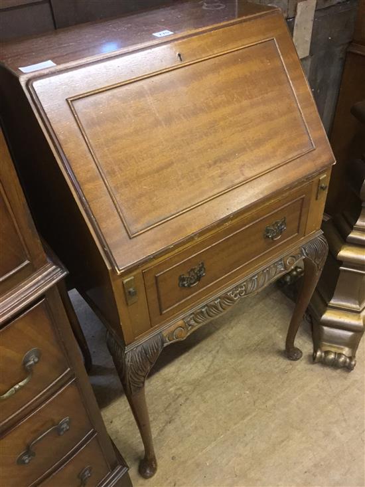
How far back from the lens is the white tag @ (37, 66)? Give it in cm. Return JSON. Answer: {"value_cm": 119.0}
Give me a length estimate for the white tag @ (37, 66). Give it in cm. Return JSON. Answer: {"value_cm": 6.2}
